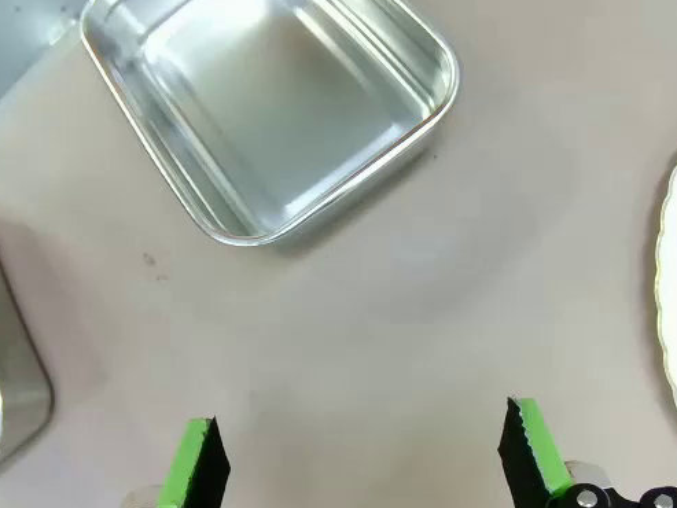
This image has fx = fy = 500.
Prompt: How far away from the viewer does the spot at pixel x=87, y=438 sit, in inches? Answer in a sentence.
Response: The estimated depth of the spot at pixel x=87, y=438 from the camera is 9.8 in.

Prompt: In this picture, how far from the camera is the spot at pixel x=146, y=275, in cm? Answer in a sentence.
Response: The distance between the lens and the spot at pixel x=146, y=275 is 25.5 cm.

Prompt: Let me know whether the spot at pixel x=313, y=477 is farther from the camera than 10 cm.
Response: Yes

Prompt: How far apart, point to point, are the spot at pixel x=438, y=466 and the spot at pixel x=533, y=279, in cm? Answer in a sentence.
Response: distance from the spot at pixel x=438, y=466 to the spot at pixel x=533, y=279 is roughly 10.0 cm

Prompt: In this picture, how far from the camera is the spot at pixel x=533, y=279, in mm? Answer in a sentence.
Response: Seen from the camera, the spot at pixel x=533, y=279 lies at a depth of 227 mm.

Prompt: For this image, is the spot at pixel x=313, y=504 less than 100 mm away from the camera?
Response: No

